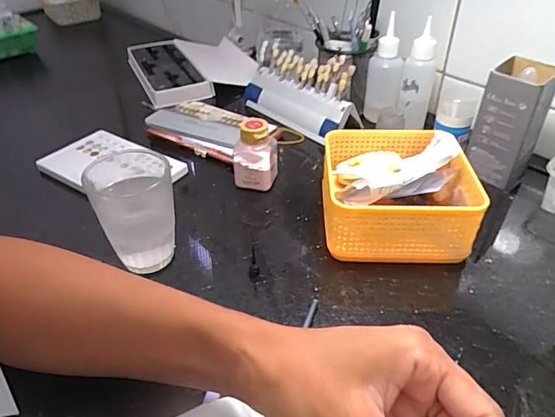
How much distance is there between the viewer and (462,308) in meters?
0.359

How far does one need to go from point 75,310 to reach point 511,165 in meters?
0.434

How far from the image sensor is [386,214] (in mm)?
363

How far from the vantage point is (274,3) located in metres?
0.746

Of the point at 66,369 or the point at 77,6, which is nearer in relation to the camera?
the point at 66,369

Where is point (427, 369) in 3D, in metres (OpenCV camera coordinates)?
(0.070, 0.075, 0.205)

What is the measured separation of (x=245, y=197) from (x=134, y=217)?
15.8cm

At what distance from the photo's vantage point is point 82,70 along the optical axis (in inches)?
48.22

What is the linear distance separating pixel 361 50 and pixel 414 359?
1.603 feet

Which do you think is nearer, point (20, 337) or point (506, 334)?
point (20, 337)

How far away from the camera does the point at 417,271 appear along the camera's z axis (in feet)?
1.287

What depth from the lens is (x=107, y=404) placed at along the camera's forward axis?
364 millimetres

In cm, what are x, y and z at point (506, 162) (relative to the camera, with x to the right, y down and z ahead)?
(24.2, -4.9, 46.7)

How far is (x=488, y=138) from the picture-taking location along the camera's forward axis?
475mm

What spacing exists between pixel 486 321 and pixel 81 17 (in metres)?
1.276

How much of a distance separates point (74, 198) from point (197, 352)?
837mm

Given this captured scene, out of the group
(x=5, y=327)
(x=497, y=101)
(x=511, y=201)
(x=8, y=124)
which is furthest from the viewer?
(x=8, y=124)

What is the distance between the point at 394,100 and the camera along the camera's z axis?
0.611 meters

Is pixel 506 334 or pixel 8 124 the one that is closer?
pixel 506 334

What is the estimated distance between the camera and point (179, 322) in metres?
0.244

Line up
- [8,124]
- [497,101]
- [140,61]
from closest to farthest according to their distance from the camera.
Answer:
[497,101] < [140,61] < [8,124]

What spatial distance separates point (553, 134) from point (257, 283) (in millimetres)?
382

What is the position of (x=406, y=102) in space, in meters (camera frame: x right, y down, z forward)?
(0.163, -0.133, 0.554)
